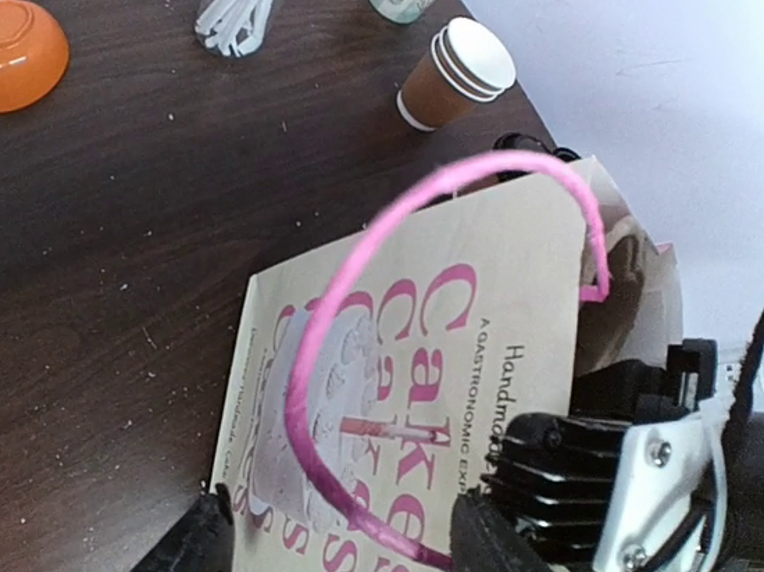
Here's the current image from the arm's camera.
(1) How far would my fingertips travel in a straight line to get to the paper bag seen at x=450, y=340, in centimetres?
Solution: 7.9
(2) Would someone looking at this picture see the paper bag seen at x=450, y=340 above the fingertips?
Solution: yes
